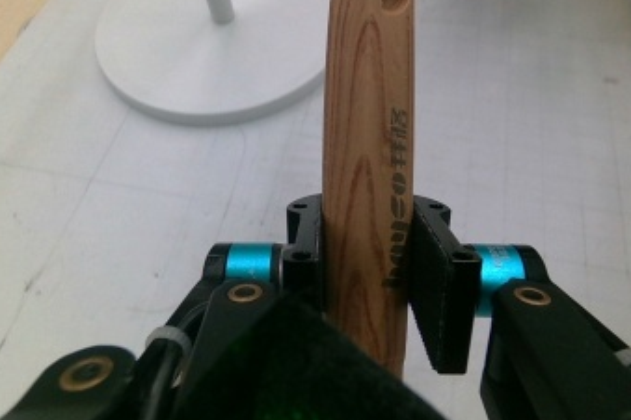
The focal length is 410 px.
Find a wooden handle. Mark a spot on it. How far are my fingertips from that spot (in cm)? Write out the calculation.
Where the fingertips would meet: pixel (360, 236), depth ≈ 11.4 cm
Wooden handle: pixel (367, 134), depth ≈ 9.0 cm
Ahead = object depth - fingertip depth = 9.0 - 11.4 = -2.4 cm
Right of the fingertips ≈ 0.0 cm
Down from the fingertips ≈ -2.4 cm
Distance = sqrt(ahead^2 + right^2 + down^2) = sqrt((-2.4)^2 + 0.0^2 + (-2.4)^2) = 3.4 cm
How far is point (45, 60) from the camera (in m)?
0.332
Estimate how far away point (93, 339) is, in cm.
22.7
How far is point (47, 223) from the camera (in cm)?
26.2
